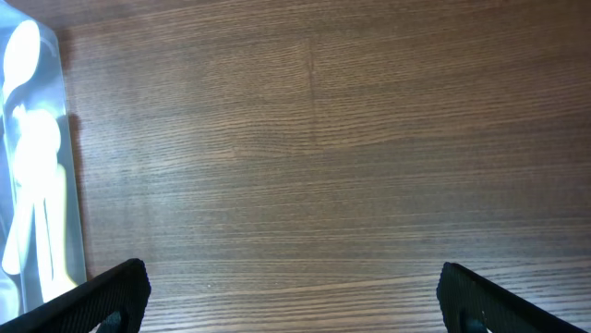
Question: Does the white spoon seen at (23, 47) lie left or right of the jaws?
Answer: left

Question: Looking down the gripper's axis, how far ahead of the tips is the white spoon seen at (23, 47) in cm?
Answer: 22

Question: Camera frame question: should the TCP go up or down to point at the white spoon seen at (23, 47)?
Answer: up

